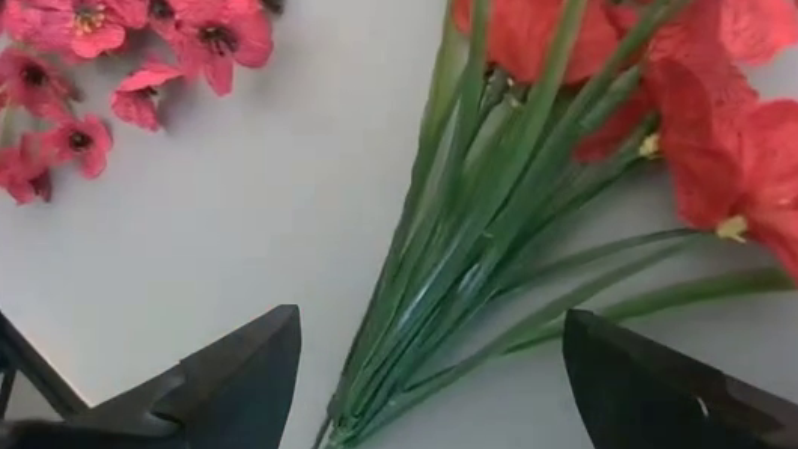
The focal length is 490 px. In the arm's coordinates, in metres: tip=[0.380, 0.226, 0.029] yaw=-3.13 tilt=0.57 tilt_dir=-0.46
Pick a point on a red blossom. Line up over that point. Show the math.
Red blossom: at (133, 97)
Spot straight below the gripper: (462, 308)
Gap right in the image ≈ -0.111 m
Gap up in the image ≈ 0.059 m
Image right, in the arm's axes = (cos(yaw), sin(yaw)) = (cos(-3.13), sin(-3.13)) = (-1.000, -0.012)
Image up, in the arm's axes = (-sin(yaw), cos(yaw)) = (0.012, -1.000)
Move = gap right × image right + gap up × image up = -0.111 × (-1.000, -0.012) + 0.059 × (0.012, -1.000) = (0.112, -0.058) m
Target = tip + move = (0.380, 0.226) + (0.112, -0.058) = (0.492, 0.168) m
Length of the move = √(0.112² + (-0.058)²) = 0.126 m
Lined up before moving (within 0.02 m)? 0.126 ≥ 0.02, so no
